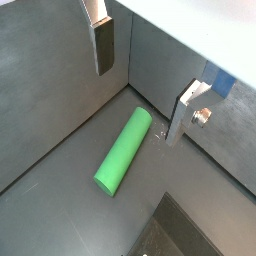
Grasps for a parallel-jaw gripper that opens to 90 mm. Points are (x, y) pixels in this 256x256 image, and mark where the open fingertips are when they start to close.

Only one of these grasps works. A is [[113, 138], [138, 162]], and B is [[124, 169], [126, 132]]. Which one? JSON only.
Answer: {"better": "A", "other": "too_narrow"}

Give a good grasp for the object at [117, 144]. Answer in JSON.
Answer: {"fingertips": [[113, 140], [139, 159]]}

